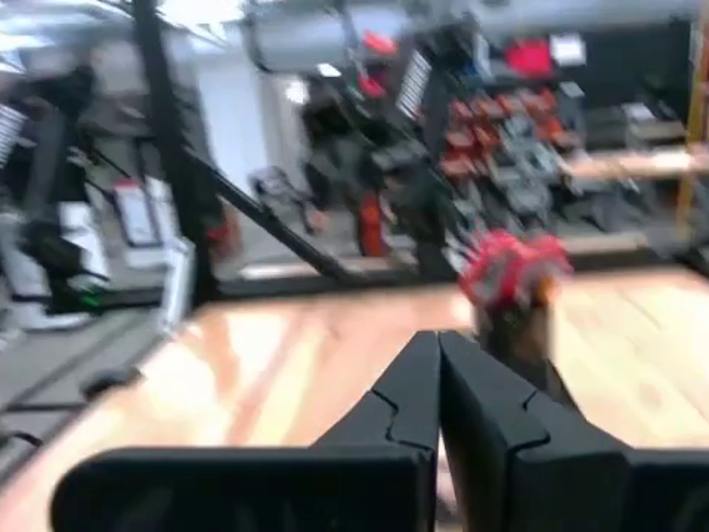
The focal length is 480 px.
Given 100 cm, is point (551, 161) nearer the camera than that? no
Judging from the image, how far is point (693, 421) from point (161, 68)? Round it. Reply in plain English. The distance is about 74 cm.
Less than 30 cm from the camera: is that where point (50, 451) is? no
nearer the camera? point (495, 501) or point (192, 201)
Reply in plain English. Point (495, 501) is closer to the camera.
distance camera point (161, 68)
Round it. Reply in plain English. I'd say 68 cm.
Point (207, 423): less than 80 cm from camera? yes
Give the depth of point (693, 421) relative to the camera. Round it. Reply in plain English. 36 cm from the camera.
